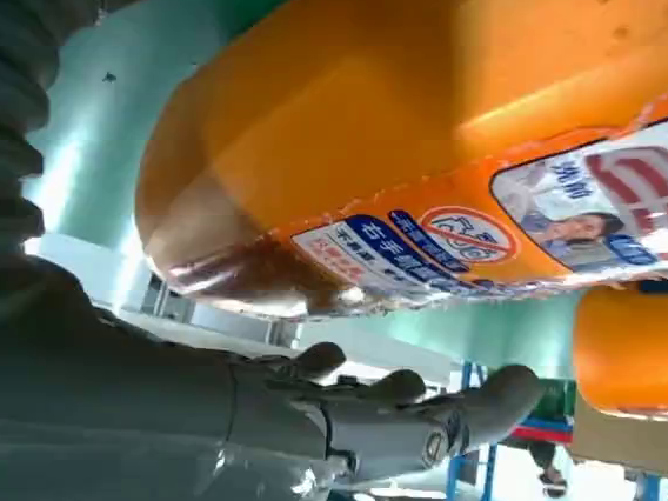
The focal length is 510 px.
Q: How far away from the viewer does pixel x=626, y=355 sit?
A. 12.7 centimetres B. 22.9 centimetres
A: B
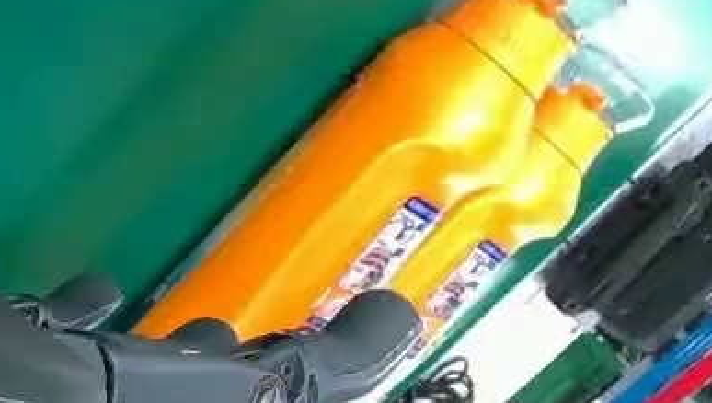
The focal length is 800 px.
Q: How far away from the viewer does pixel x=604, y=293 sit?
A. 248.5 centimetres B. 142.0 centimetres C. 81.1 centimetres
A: C
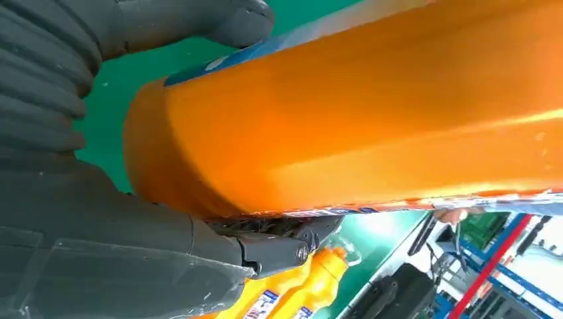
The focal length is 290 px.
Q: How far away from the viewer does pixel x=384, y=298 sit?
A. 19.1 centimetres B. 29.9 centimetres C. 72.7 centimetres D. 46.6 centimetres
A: C
